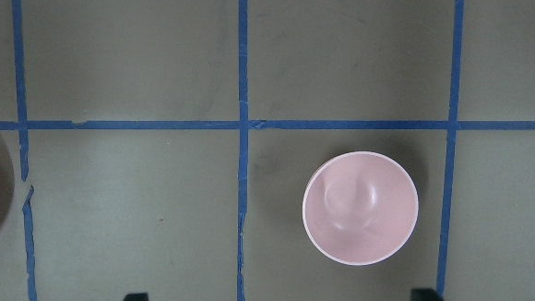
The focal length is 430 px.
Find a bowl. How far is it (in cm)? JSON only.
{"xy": [361, 196], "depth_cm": 49.1}
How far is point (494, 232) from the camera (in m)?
0.507
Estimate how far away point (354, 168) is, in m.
0.481
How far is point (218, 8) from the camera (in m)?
0.462
